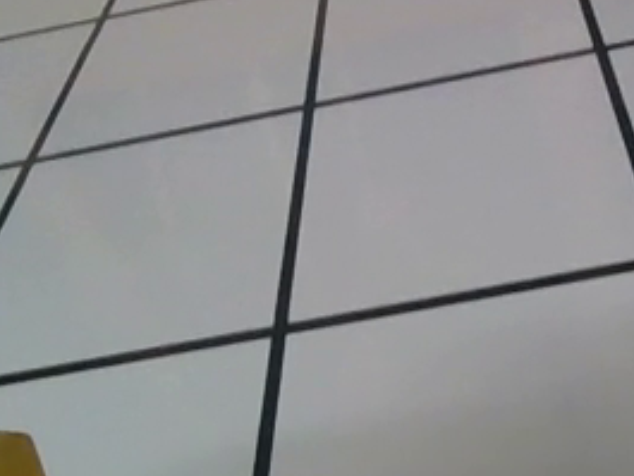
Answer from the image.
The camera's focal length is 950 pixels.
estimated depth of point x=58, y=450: 245 mm
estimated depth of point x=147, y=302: 274 mm
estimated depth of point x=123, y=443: 238 mm
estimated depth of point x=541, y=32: 318 mm
